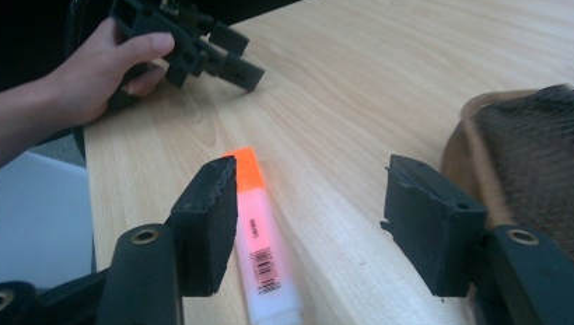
Give the depth of the spot at pixel (378,101) relative to the camera.
Answer:
10.2 inches
Estimate depth: the highlighter at (261,238).
Answer:
6.6 inches
Judging by depth only, is the spot at pixel (459,224) nearer to the viewer than the spot at pixel (147,79)? (yes/no)
Answer:
Yes
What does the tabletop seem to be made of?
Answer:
It seems to be made of light wood or a wood-look laminate.
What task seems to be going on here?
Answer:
The gripper seems to be lined up to pick up an item lying on the table.
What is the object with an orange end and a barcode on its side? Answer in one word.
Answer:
Highlighter
